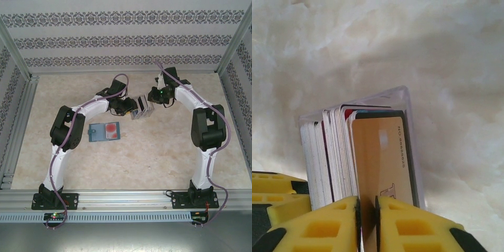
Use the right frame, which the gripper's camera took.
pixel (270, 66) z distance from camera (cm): 24.3
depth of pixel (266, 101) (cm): 24.9
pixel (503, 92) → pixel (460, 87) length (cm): 2.7
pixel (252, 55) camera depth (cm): 25.8
